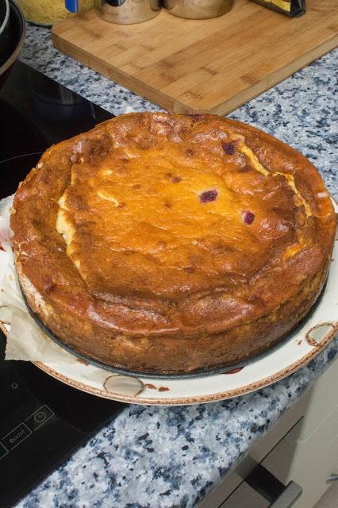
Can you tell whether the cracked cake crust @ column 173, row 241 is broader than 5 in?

yes

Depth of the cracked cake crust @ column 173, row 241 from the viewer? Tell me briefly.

28.9 in or so.

